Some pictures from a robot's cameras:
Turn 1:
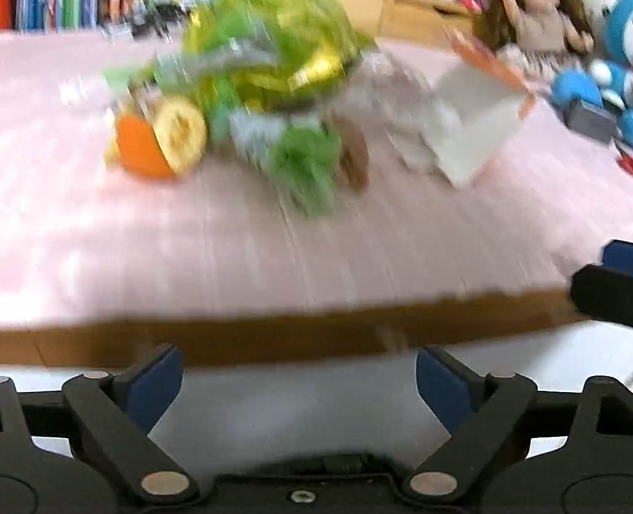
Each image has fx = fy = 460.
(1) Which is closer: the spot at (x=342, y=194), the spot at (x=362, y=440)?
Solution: spot at (x=342, y=194)
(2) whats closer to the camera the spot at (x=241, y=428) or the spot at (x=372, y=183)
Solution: spot at (x=372, y=183)
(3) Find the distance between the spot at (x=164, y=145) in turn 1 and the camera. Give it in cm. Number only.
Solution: 25.7
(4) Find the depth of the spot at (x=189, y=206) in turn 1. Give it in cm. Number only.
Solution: 25.4
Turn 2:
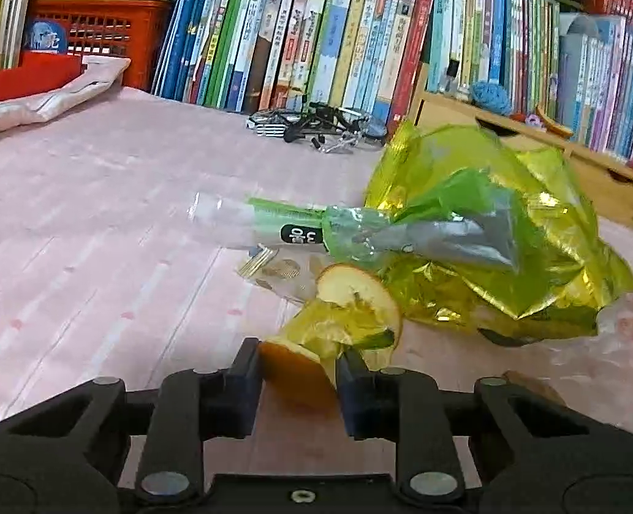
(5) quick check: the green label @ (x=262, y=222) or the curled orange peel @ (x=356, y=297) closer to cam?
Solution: curled orange peel
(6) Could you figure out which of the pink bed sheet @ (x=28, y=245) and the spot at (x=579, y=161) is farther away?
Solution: spot at (x=579, y=161)
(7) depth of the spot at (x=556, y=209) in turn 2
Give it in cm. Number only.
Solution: 19.7
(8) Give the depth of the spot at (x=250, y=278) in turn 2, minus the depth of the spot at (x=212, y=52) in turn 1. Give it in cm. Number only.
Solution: -3.9
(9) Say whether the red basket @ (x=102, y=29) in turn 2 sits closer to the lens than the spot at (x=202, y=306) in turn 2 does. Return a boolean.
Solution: false
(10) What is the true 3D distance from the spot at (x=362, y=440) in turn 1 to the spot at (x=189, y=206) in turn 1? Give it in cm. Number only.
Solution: 28.8
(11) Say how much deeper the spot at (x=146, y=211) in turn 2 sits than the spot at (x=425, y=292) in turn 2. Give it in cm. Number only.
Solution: 6.0
